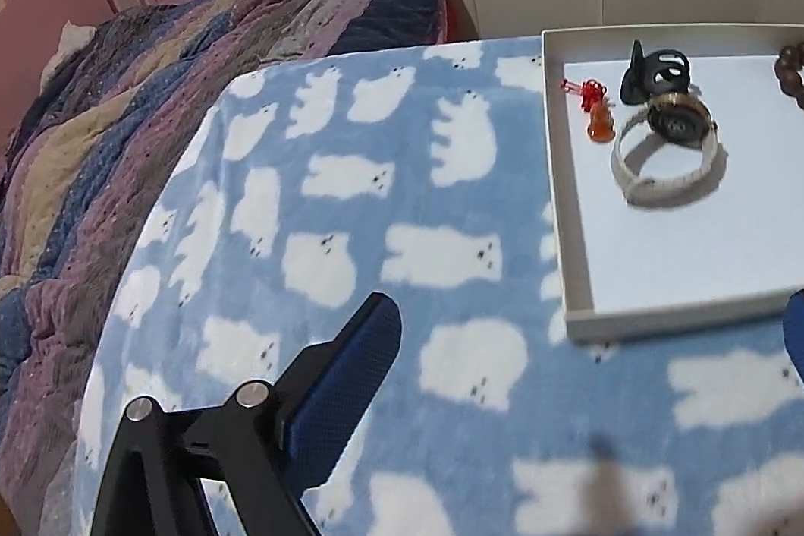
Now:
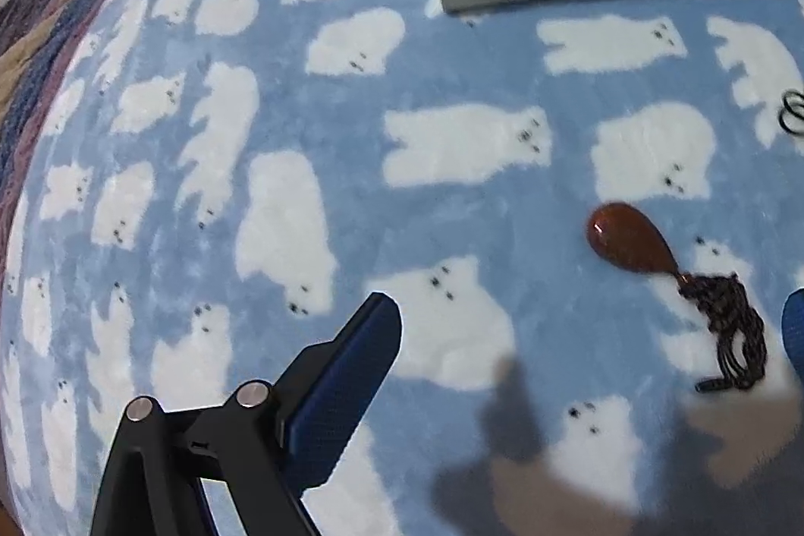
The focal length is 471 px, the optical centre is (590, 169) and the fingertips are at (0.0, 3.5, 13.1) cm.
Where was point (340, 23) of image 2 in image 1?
[454, 330]
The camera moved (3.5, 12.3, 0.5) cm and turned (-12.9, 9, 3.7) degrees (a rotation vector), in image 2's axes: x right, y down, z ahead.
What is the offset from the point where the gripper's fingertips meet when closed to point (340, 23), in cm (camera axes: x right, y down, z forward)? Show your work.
Match in image 1: (454, 330)
Lens distortion: too large to triangulate
Depth ≈ 23.0 cm
Right of the camera ≈ -14.1 cm
Down from the camera ≈ -8.2 cm
From the fingertips = (right, down, depth) - fingertips = (-14.1, -8.2, 23.0) - (0.0, 3.5, 13.1) = (-14.1, -11.7, 9.9) cm
Would the fingertips close on that exact spot? no
